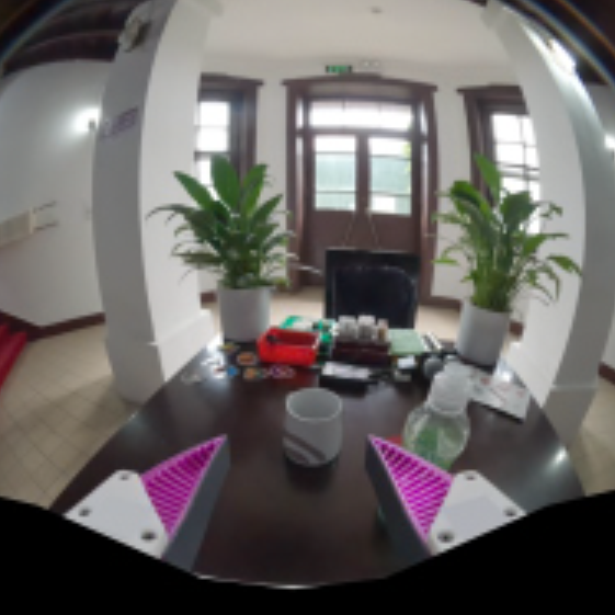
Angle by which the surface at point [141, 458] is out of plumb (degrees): 90
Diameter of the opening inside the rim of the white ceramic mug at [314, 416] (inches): 3.0
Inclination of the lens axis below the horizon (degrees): 19
